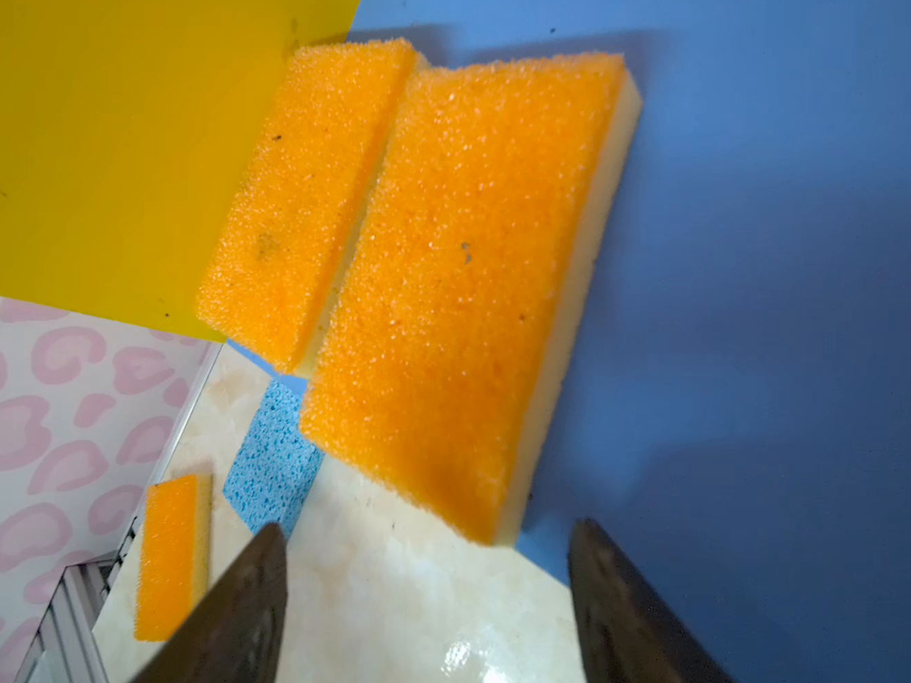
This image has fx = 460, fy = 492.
<question>Sweeping a vertical line from the image's left edge toward its right, would it reach the orange-and-yellow sponge at pixel 176,526 before the orange-over-yellow rectangular sponge at pixel 436,387?</question>
<answer>yes</answer>
<question>If you stood where the camera is, facing the same way, which way, right or left, would you turn your head to look straight at the blue sponge at pixel 275,466?</question>
<answer>left</answer>
<question>If this shot were printed on clear film and looked at from the front, would the orange-and-yellow sponge at pixel 176,526 appear on the left or right of the orange-over-yellow rectangular sponge at pixel 436,387?</question>
<answer>left</answer>
